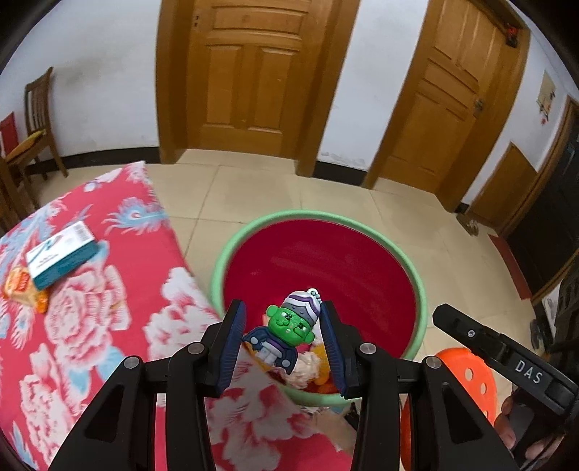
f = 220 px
Tell me which of the spot at (223, 95) and the red bin at (216, 268) is more distant from the lens.

the spot at (223, 95)

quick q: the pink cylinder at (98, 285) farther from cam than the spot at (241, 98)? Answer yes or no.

not in this picture

Need to know the nearer one: the spot at (301, 223) or the spot at (411, 155).

the spot at (301, 223)

